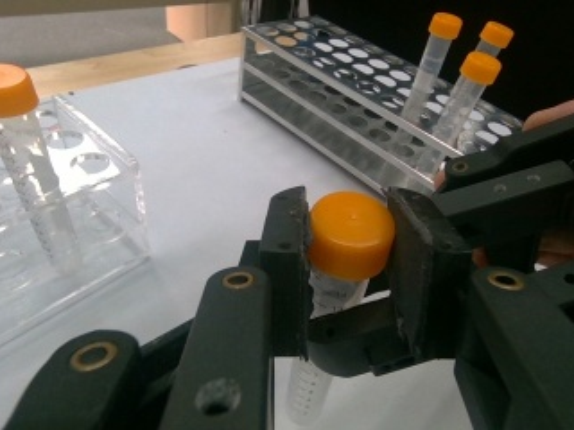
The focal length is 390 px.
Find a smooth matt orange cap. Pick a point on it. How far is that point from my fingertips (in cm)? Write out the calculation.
Where the fingertips would meet: pixel (341, 222), depth ≈ 11.2 cm
Smooth matt orange cap: pixel (481, 67), depth ≈ 23.0 cm
Forward = object depth − fingertip depth = 23.0 − 11.2 = 11.8 cm
Right of the fingertips ≈ 9.4 cm
Down from the fingertips ≈ -9.0 cm
Straight-line distance = √(forward² + right² + down²) = √(11.8² + 9.4² + (-9.0)²) = 17.6 cm
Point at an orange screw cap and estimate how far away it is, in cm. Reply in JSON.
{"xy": [495, 33], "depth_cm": 28.5}
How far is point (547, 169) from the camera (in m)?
0.117
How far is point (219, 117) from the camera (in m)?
0.367
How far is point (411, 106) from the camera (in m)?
0.293
